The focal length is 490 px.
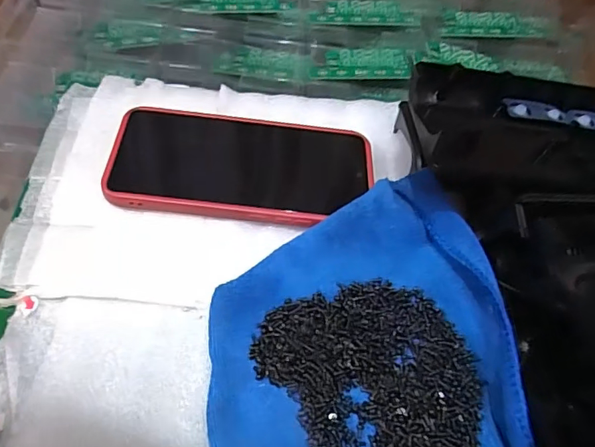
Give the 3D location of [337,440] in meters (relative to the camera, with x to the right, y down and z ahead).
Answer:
(0.019, 0.102, 0.231)

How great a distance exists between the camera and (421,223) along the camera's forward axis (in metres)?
0.291

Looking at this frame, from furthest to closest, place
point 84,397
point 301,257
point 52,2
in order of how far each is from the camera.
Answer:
1. point 52,2
2. point 301,257
3. point 84,397

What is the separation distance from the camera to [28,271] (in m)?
0.263

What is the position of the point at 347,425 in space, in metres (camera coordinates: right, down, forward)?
(0.024, 0.096, 0.236)

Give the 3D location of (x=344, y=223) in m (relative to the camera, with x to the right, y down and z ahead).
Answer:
(0.027, 0.000, 0.278)

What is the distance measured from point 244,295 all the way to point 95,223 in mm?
105

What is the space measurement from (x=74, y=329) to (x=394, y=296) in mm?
171

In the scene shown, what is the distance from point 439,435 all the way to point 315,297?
0.284ft

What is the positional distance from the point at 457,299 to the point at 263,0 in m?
0.485

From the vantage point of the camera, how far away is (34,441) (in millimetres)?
210

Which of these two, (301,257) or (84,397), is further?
(301,257)

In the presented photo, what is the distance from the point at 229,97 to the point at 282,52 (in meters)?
0.273

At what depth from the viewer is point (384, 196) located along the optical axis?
0.955 feet

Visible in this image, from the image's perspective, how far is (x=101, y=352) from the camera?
24.1 cm

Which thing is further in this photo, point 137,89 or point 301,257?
point 137,89

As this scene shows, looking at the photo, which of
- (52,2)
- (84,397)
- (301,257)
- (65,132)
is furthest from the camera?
(52,2)

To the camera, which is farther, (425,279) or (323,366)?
(425,279)

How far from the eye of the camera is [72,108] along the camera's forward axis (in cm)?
33.4

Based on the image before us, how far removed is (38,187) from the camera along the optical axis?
29.8cm

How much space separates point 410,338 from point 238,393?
9.6cm

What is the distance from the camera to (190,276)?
27.0 centimetres

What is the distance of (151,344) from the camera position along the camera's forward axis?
24.7 cm
